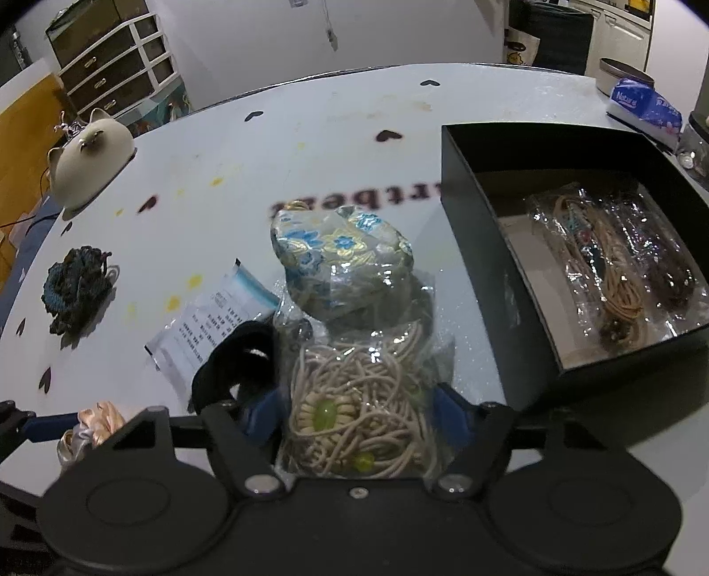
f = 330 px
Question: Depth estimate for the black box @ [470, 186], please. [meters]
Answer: 0.170

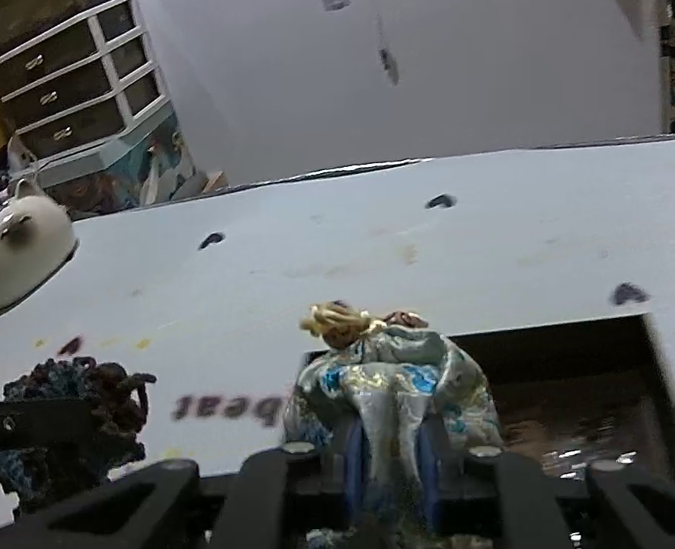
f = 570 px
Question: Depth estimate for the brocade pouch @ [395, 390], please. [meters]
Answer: 0.125

